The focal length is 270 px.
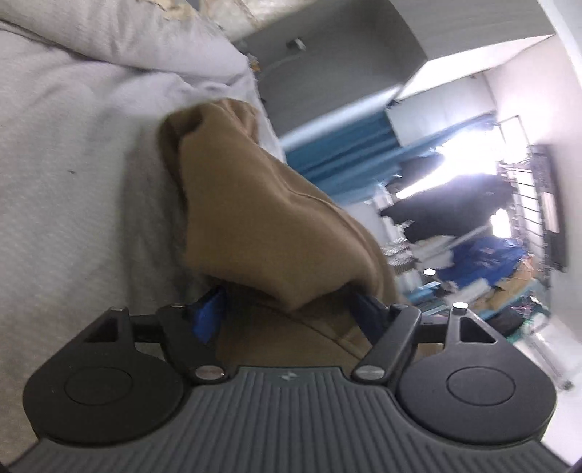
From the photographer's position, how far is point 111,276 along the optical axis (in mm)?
142

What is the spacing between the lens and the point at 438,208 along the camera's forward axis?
1366 millimetres

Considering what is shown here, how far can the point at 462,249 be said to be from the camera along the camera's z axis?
1.706 metres

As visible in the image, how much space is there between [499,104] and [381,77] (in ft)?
5.136

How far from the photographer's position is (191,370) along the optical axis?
63 millimetres

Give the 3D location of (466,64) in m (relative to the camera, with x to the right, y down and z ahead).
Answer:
(0.984, -0.930, 1.107)

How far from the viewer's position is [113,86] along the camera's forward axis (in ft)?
0.660

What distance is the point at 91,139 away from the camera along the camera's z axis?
0.526 feet

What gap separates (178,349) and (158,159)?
0.205m

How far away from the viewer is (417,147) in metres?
2.040

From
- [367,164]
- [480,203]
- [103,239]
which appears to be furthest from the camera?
[367,164]

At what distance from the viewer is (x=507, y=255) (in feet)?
4.491

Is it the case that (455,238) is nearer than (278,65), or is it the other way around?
(278,65)

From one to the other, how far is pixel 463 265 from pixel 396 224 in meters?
0.628

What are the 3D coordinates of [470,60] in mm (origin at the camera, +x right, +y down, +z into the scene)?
(965, -909, 1040)

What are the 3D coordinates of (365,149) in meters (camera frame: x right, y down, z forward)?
(0.613, -0.665, 2.184)

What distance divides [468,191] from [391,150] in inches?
37.68

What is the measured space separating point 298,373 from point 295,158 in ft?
7.443

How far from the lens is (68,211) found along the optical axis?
0.127 meters

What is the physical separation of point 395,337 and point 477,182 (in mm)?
1658

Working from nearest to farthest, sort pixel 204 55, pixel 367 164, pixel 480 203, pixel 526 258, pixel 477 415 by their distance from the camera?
pixel 477 415, pixel 204 55, pixel 480 203, pixel 526 258, pixel 367 164

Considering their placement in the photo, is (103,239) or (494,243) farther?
(494,243)
